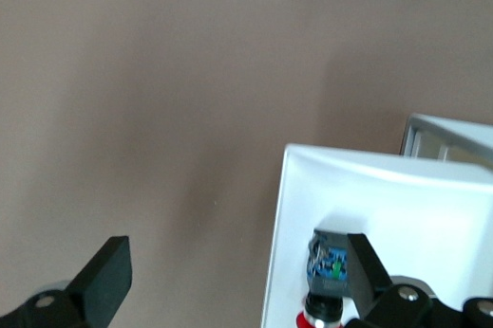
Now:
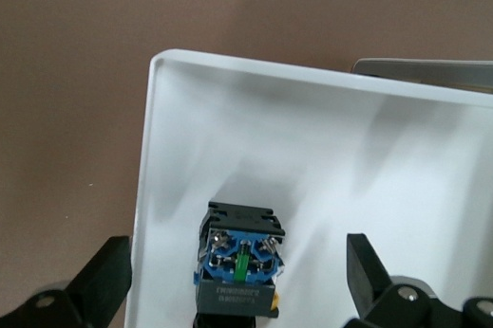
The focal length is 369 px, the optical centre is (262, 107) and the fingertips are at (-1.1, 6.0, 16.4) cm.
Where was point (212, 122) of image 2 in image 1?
[318, 185]
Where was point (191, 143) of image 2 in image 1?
[306, 196]
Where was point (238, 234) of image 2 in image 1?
[334, 250]
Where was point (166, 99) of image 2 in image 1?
[293, 172]
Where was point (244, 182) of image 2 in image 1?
[335, 218]
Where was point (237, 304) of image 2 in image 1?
[334, 290]
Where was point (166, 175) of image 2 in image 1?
[291, 215]
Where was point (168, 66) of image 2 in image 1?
[294, 155]
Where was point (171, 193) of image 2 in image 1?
[293, 224]
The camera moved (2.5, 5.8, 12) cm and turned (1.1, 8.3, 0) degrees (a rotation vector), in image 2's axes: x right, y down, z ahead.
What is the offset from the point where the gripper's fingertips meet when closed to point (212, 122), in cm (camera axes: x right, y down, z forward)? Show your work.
Same point in image 1: (318, 185)
Lens distortion: small
Without the rotation = (318, 185) rotated by (-1.1, -8.3, 0) degrees = (264, 192)
Disparity in y = 192 - 122 = 70 px
Pixels from centre = 192 - 107 = 85 px
Depth = (focal length × move down - pixels from centre × move ahead) / disparity = (369 × 5.8 - 85 × 12) / 70 = (2140.2 - 1020) / 70 = 1120.2 / 70 = 16.0 cm
Right of the camera = (x - centre x) × depth / focal length = (212 - 262) × 16.0 / 369 = -2.2 cm
Down from the camera = (y - centre y) × depth / focal length = (122 - 107) × 16.0 / 369 = 0.7 cm
From the fingertips = (right, down, depth) - fingertips = (-2.2, 0.7, 16.0) - (-1.1, 6.0, 16.4) = (-1.1, -5.3, -0.4) cm
Between the fingers? no
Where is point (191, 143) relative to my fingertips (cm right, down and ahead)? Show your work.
Same point in image 1: (306, 196)
Lens distortion: small
Without the rotation = (306, 196) rotated by (-1.1, -8.3, 0) degrees = (252, 203)
Disparity in x = 252 - 191 = 61 px
Pixels from centre = 252 - 262 = -10 px
Depth = (focal length × move right - pixels from centre × move ahead) / disparity = (369 × 2.5 - (-10) × 12) / 61 = (922.5 - (-120)) / 61 = 1042.5 / 61 = 17.1 cm
Right of the camera = (x - centre x) × depth / focal length = (191 - 262) × 17.1 / 369 = -3.3 cm
Down from the camera = (y - centre y) × depth / focal length = (143 - 107) × 17.1 / 369 = 1.7 cm
From the fingertips = (right, down, depth) - fingertips = (-3.3, 1.7, 17.1) - (-1.1, 6.0, 16.4) = (-2.2, -4.3, 0.7) cm
Between the fingers? no
